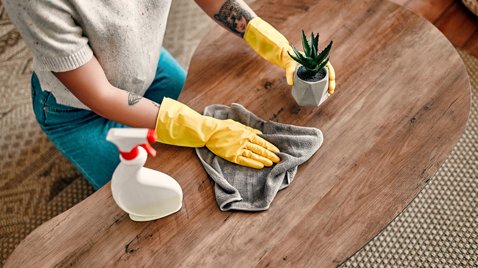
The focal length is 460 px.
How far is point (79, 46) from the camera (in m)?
1.08
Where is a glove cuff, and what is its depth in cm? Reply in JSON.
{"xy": [182, 125], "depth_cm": 118.2}
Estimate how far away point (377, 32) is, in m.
1.37
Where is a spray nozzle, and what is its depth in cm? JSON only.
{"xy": [132, 141], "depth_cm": 89.3}
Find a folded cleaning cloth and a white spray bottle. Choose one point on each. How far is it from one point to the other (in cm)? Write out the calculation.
Folded cleaning cloth: pixel (252, 179), depth ≈ 114.2 cm
White spray bottle: pixel (141, 179), depth ≈ 98.2 cm
Difference across the image ≈ 24.3 cm
Depth difference = 114.2 - 98.2 = 16.0 cm
Total distance = sqrt(difference across the image^2 + depth difference^2) = sqrt(24.3^2 + 16.0^2) = 29.1 cm
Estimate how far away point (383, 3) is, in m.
1.44
